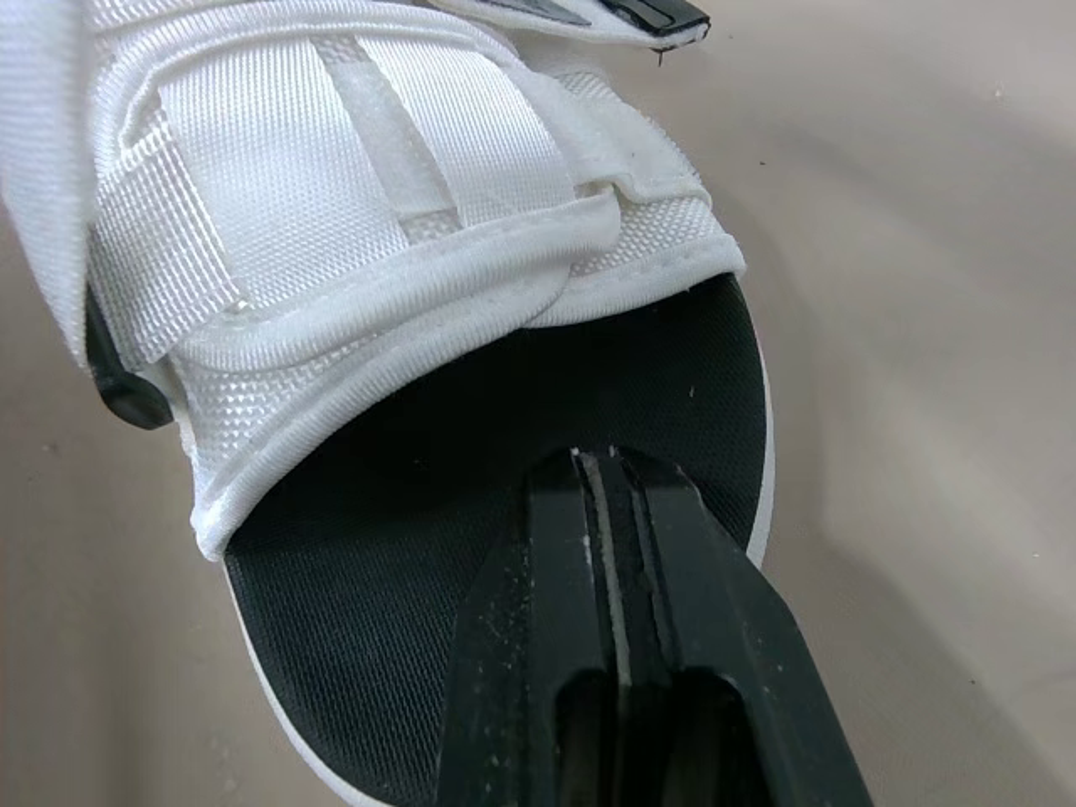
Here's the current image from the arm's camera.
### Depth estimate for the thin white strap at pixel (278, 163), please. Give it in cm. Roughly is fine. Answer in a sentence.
From the look of it, the thin white strap at pixel (278, 163) is 8 centimetres from the camera.

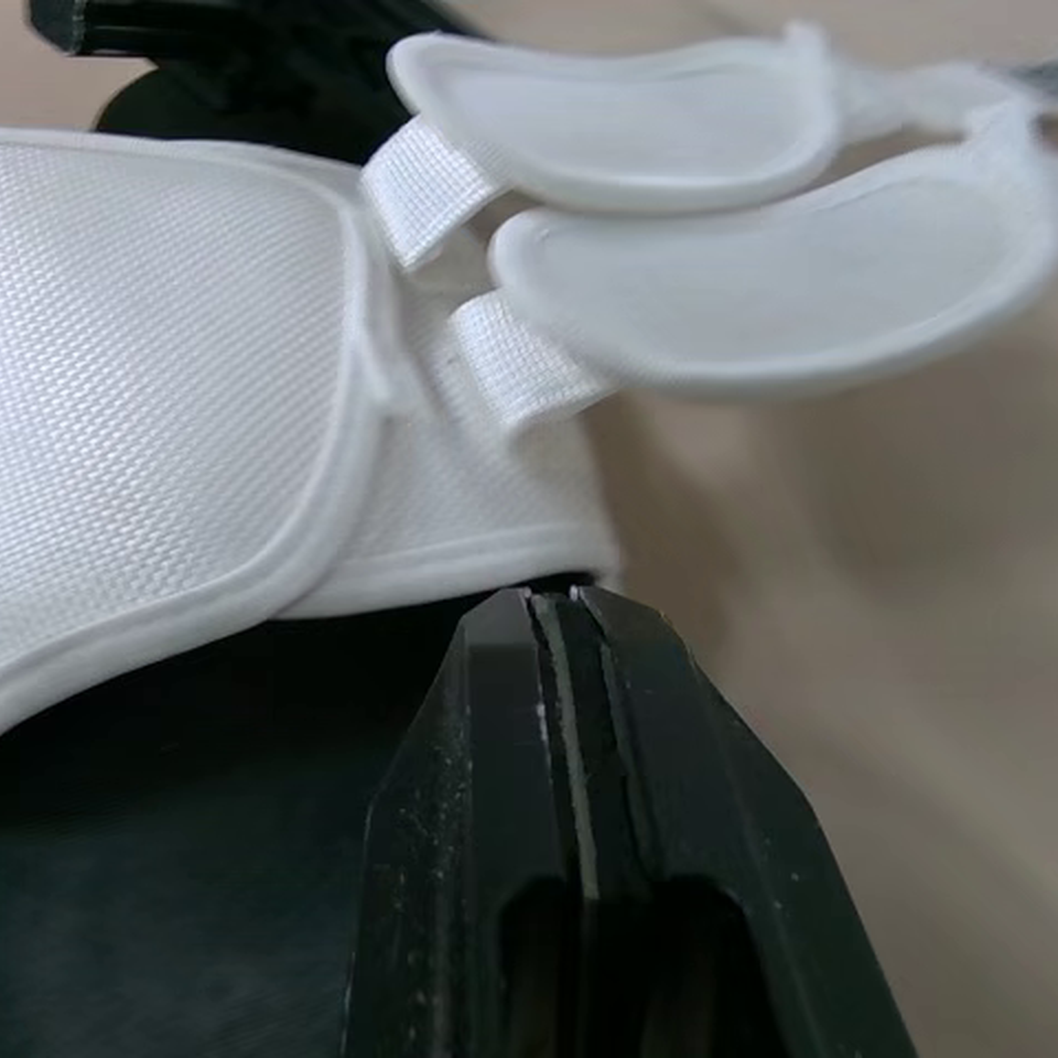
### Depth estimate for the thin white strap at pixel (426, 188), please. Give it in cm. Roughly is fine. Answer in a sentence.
From the look of it, the thin white strap at pixel (426, 188) is 12 centimetres from the camera.

